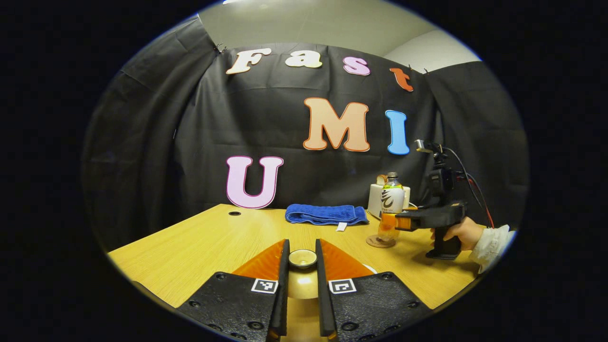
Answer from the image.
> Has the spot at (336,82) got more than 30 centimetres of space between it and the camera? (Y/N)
Y
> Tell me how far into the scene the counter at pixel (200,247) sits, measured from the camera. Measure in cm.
25.2 centimetres or so.
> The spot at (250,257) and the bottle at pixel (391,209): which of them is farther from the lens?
The bottle at pixel (391,209) is the farther one.
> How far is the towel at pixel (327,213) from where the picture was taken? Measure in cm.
Looks like 58.6 centimetres.
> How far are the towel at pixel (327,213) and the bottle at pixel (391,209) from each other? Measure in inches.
Straight line: 12.0 inches.
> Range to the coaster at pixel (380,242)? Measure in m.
It's 0.340 metres away.
